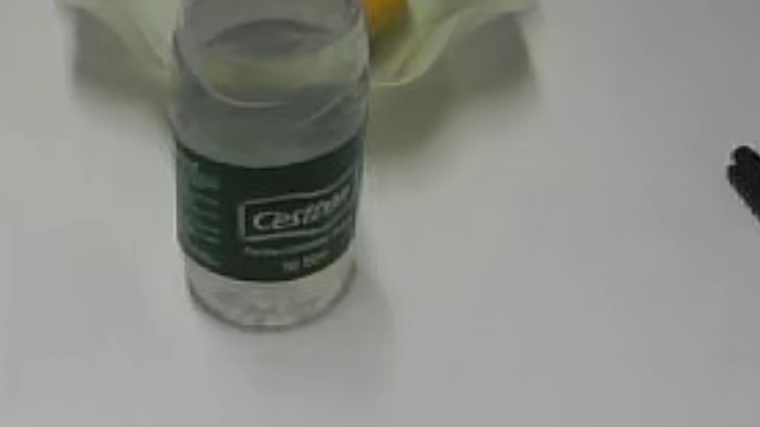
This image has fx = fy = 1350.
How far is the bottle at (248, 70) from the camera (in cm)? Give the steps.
Real size ≈ 5.7 cm
Opposite edges: (174, 70), (364, 70)
Size in pixels = 364 − 174 = 190 px
Distance from the camera = focal length × real size ÷ size in pixels = 1350 × 5.7 ÷ 190 = 40.5 cm
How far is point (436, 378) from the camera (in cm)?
45.7
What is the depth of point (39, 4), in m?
0.60
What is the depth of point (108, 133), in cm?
54.3
